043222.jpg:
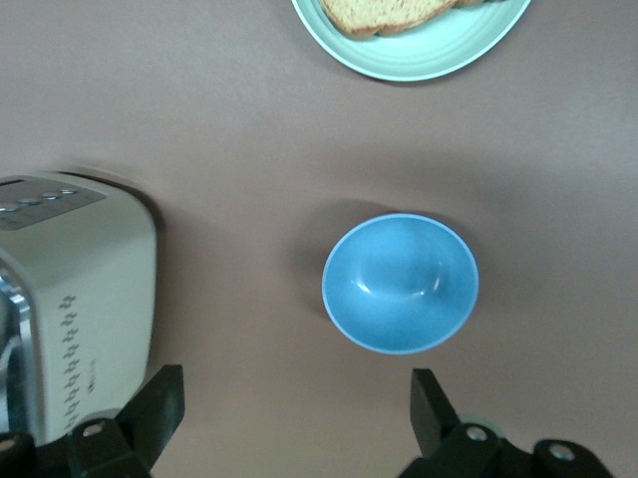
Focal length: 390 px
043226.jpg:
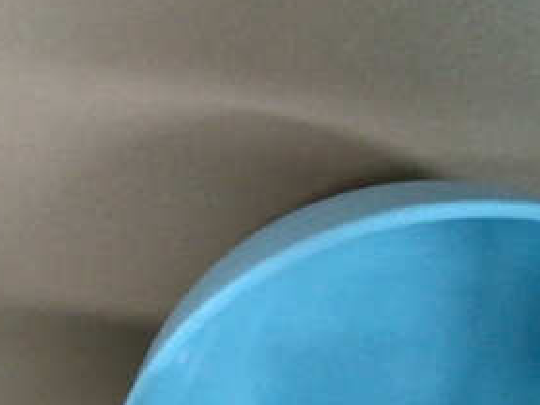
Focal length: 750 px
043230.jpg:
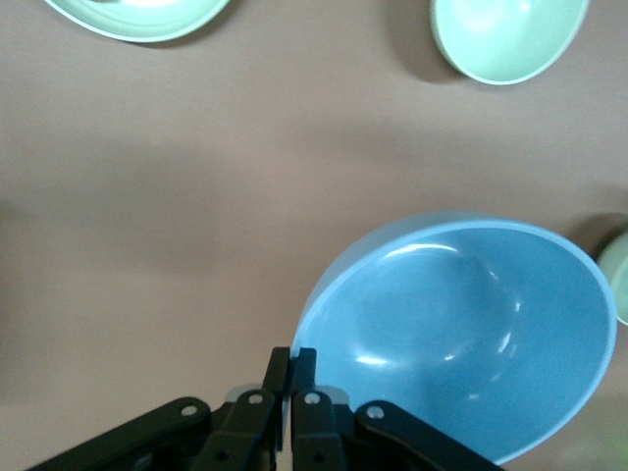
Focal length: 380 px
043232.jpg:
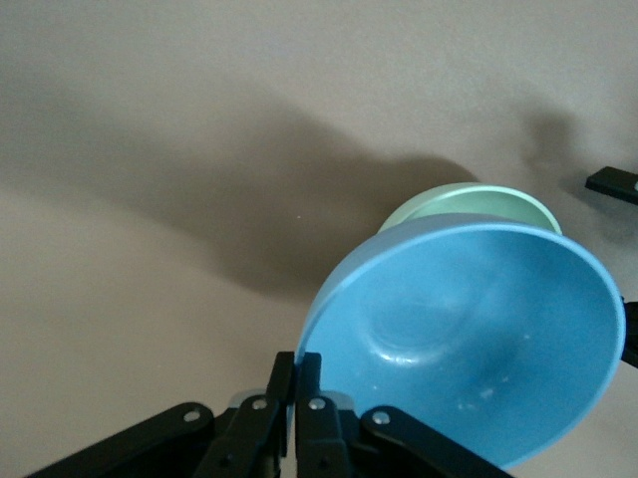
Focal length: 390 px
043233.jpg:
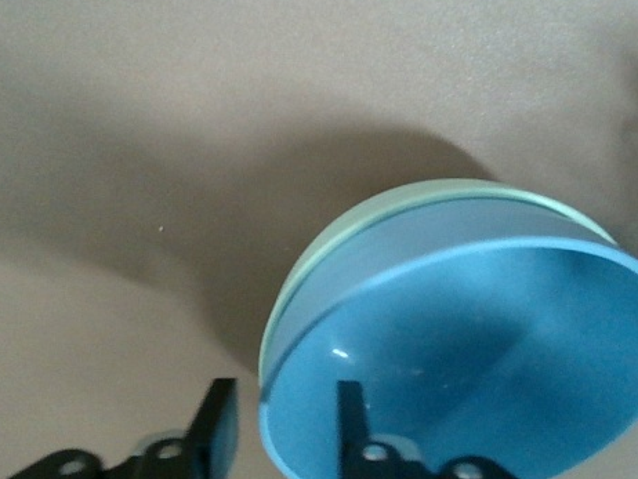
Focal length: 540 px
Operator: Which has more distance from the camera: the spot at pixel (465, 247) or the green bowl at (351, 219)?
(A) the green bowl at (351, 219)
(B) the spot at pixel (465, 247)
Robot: A
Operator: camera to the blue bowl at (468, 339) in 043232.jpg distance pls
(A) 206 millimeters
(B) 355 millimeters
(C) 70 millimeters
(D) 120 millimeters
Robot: A
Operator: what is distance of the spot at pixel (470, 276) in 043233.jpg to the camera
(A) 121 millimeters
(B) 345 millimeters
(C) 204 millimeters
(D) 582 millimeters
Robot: C
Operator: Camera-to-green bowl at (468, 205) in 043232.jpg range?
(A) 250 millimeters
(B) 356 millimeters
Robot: A
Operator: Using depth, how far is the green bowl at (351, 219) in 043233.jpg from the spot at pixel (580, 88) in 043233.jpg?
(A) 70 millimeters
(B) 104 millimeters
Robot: B
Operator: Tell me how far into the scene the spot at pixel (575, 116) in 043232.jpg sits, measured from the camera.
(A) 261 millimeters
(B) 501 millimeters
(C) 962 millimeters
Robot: A
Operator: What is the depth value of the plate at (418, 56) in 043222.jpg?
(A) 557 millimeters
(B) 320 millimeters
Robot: B
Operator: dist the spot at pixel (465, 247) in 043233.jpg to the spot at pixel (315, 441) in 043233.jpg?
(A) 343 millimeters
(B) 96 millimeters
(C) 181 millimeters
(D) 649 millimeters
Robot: B
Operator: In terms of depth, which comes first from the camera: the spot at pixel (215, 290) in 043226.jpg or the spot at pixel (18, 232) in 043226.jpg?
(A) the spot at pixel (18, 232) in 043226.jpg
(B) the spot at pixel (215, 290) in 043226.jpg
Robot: B
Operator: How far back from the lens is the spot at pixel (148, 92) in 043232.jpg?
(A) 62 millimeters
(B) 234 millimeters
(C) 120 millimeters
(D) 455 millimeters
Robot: B
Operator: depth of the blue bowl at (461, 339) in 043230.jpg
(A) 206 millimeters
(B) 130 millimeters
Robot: A
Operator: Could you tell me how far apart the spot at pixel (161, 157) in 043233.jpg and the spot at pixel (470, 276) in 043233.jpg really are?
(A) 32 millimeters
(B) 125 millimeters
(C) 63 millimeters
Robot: B
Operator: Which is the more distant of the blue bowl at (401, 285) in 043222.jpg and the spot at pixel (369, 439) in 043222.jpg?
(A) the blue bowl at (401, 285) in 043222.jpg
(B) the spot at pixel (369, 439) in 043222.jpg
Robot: B
